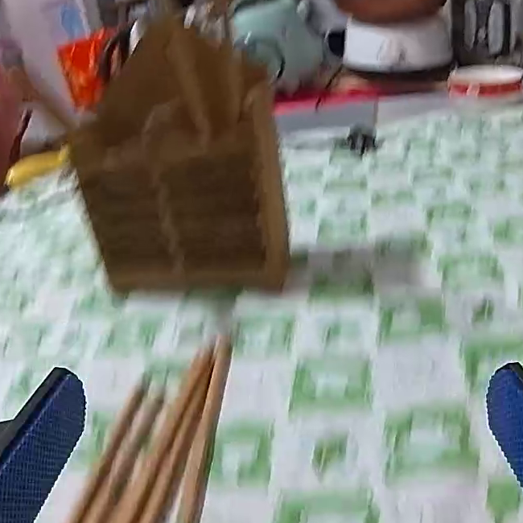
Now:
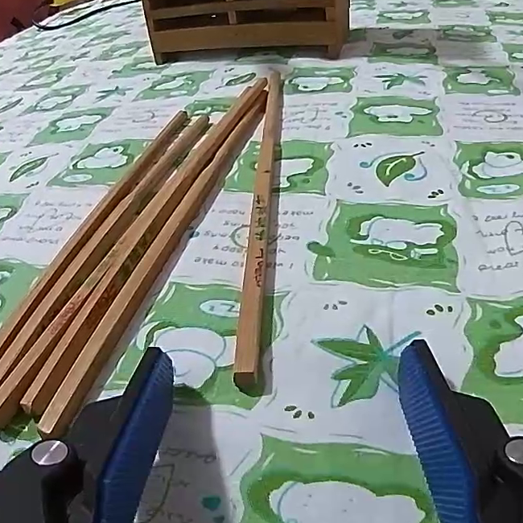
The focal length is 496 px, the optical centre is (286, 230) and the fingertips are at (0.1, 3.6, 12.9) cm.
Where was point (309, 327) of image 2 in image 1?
out of view
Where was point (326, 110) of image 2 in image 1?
[269, 378]
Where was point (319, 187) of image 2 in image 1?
[264, 478]
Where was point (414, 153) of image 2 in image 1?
[347, 429]
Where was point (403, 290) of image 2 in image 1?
out of view
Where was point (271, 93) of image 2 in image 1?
[217, 368]
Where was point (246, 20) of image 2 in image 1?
[192, 263]
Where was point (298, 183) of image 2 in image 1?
[247, 475]
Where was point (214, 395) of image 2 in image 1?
out of view
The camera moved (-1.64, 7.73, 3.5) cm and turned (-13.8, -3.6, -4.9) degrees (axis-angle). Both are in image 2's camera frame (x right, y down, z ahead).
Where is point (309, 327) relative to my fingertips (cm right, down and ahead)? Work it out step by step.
Same point in image 1: out of view, so can't triangulate
Depth by eye ~ 13.7 cm
Right of the camera = (x - centre x) * depth / focal length = (309 - 286) * 13.7 / 496 = 0.6 cm
Down from the camera = (y - centre y) * depth / focal length = (327 - 230) * 13.7 / 496 = 2.7 cm
Offset = (right, down, depth) - fingertips = (0.6, 2.7, 13.7) - (0.1, 3.6, 12.9) = (0.5, -0.9, 0.8) cm
Is that point where the fingertips would close? maybe
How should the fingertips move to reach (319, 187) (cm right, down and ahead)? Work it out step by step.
Same point in image 1: (264, 478)
Lens distortion: too large to triangulate
Depth by eye ~ 19.2 cm
Right of the camera = (x - centre x) * depth / focal length = (319 - 286) * 19.2 / 496 = 1.3 cm
Down from the camera = (y - centre y) * depth / focal length = (187 - 230) * 19.2 / 496 = -1.7 cm
Offset = (right, down, depth) - fingertips = (1.3, -1.7, 19.2) - (0.1, 3.6, 12.9) = (1.2, -5.3, 6.3) cm
Is that point where the fingertips would close? no
